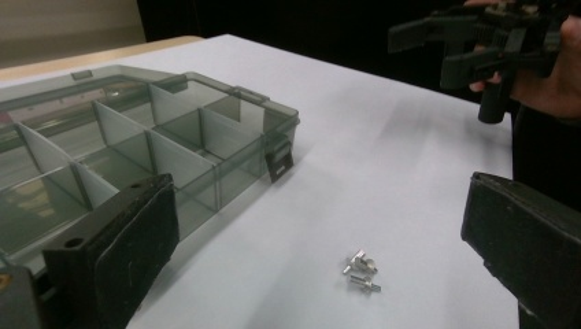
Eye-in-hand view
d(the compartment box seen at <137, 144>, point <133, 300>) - 15cm
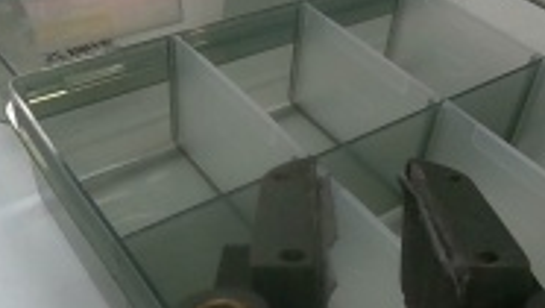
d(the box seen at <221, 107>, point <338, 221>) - 5cm
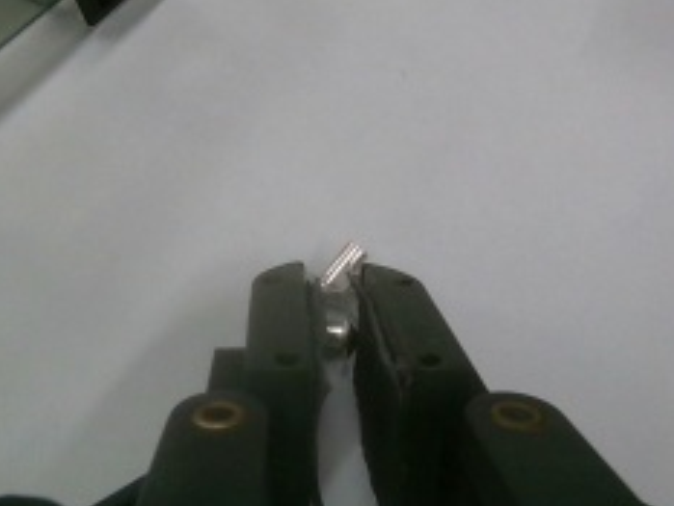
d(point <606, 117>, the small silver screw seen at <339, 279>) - 9cm
